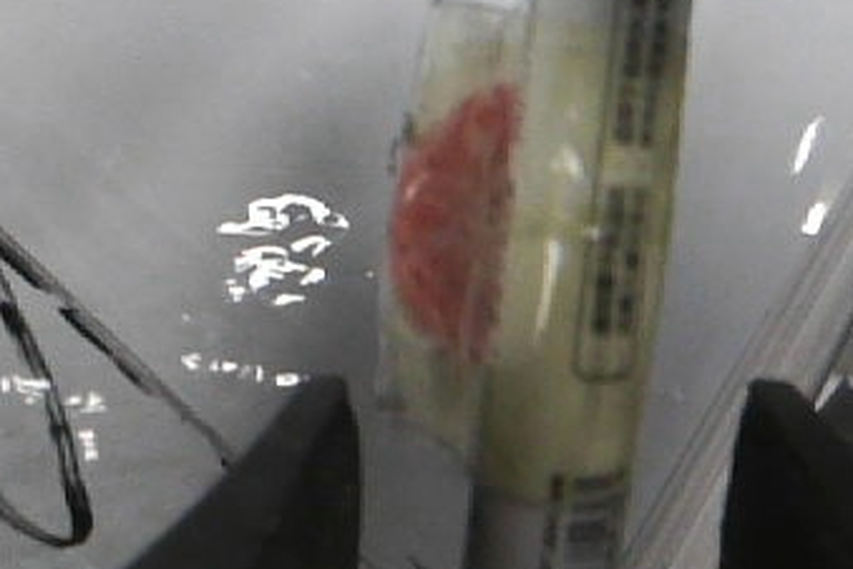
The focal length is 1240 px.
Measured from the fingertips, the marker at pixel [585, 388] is 1.4 cm away.
